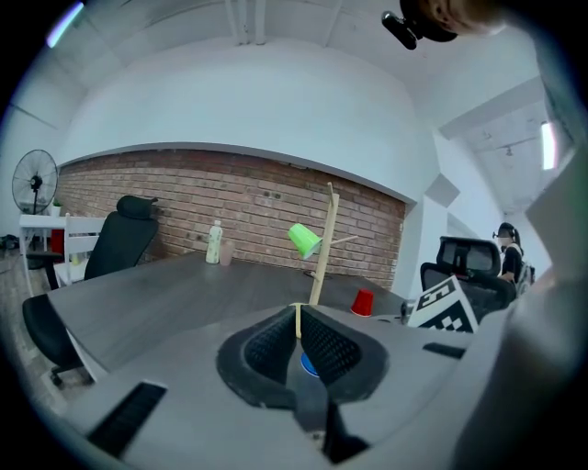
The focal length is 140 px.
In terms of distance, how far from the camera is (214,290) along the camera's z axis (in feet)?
1.29

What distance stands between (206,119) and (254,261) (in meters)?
1.00

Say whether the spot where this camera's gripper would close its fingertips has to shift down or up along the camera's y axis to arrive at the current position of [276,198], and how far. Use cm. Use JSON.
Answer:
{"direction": "up", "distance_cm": 28.8}

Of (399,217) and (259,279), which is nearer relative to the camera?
(259,279)

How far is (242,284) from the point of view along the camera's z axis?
1.636 ft

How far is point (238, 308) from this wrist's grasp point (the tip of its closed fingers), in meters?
0.31

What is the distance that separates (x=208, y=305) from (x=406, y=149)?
1.57 metres

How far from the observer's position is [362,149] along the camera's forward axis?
31.54 inches

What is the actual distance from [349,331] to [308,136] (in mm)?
959

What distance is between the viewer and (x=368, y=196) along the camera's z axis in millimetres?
964

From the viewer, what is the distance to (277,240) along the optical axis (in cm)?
87.6

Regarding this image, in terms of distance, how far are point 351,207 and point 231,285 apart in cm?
88.8

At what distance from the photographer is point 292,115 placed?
28.83 inches

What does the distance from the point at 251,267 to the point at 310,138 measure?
85.4 centimetres

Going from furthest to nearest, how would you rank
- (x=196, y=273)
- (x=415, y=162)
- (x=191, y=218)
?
1. (x=415, y=162)
2. (x=191, y=218)
3. (x=196, y=273)

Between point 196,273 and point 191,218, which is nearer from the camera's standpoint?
point 196,273

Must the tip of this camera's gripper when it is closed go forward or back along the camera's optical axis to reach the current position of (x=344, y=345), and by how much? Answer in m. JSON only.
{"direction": "back", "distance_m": 0.049}

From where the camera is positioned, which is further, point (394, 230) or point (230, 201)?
point (394, 230)

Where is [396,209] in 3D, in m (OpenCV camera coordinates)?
(0.854, -0.213, 1.005)

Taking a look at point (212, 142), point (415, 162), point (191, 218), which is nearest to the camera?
point (212, 142)

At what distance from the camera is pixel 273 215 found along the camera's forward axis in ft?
2.86

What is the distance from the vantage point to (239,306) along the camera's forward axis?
34.9cm

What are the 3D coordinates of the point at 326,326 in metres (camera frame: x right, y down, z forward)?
(0.020, 0.057, 0.076)

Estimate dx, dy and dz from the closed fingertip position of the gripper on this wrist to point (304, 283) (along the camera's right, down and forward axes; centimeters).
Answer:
(3.8, 18.4, 54.3)

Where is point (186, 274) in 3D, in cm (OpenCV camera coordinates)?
(-42.5, 15.3, 44.5)

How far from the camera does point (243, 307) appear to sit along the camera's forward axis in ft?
1.12

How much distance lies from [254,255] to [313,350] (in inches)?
32.45
